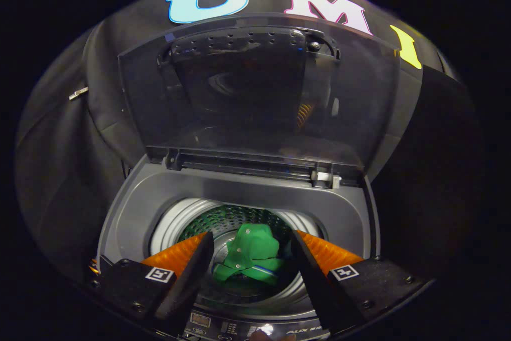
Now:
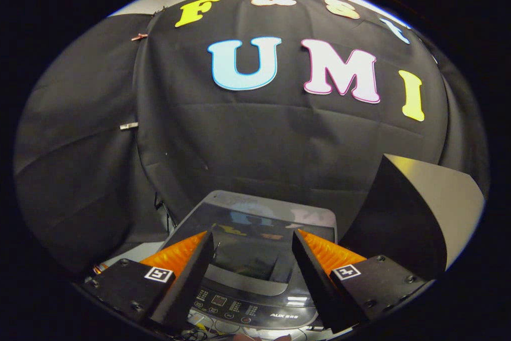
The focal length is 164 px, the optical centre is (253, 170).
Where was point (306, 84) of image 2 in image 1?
[287, 11]
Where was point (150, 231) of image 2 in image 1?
hidden
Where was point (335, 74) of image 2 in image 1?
[320, 8]
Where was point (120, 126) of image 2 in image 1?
[69, 97]
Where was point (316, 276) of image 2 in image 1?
on the gripper
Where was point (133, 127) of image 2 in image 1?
[83, 93]
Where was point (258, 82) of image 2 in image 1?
[225, 12]
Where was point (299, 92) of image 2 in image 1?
[278, 18]
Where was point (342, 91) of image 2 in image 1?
[331, 22]
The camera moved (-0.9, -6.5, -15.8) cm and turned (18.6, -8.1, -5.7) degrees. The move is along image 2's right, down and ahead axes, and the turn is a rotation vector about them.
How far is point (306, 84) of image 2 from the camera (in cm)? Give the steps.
Match in image 1: (287, 11)
Lens distortion: too large to triangulate
Depth ≈ 54.8 cm
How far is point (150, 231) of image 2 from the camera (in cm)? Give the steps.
Match in image 1: hidden, so can't triangulate
Depth ≈ 105.0 cm
